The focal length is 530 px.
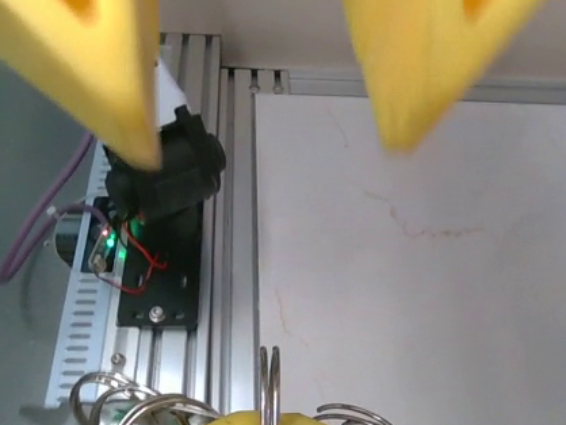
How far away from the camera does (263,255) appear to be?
0.51m

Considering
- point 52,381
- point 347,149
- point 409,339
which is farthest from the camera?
point 347,149

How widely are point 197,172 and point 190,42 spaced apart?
355 mm

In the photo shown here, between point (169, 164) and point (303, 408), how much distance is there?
0.22m

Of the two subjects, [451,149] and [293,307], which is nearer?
[293,307]

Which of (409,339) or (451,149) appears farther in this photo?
(451,149)

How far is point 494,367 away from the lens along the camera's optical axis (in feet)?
1.51

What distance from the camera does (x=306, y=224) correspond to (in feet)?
1.76

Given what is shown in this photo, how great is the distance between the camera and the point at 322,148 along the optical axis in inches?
23.67

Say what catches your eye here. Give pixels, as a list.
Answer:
- keyring (268, 390)

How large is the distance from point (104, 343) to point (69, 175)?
0.635 feet

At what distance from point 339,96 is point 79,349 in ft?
1.35

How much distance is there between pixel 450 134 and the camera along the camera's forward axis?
631mm

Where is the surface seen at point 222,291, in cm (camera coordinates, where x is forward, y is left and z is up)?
(48.4, 5.5, -7.3)

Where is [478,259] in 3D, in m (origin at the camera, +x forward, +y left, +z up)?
(0.529, -0.193, -0.047)

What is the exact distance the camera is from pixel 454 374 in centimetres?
45.3

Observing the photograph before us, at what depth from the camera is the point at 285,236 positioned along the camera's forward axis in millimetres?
525

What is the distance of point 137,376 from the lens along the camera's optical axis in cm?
42.6
